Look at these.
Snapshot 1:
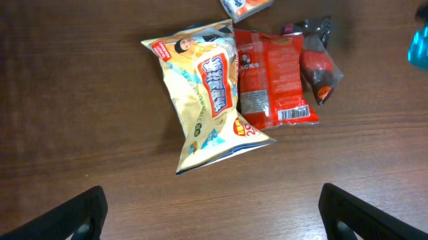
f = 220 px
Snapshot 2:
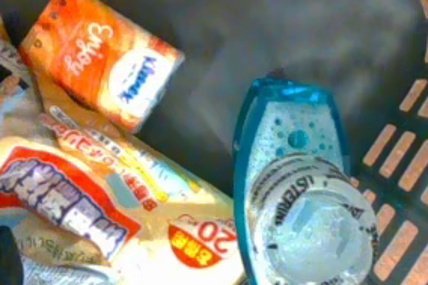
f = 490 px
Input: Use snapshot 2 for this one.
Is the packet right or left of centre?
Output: left
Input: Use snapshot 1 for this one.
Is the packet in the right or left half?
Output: right
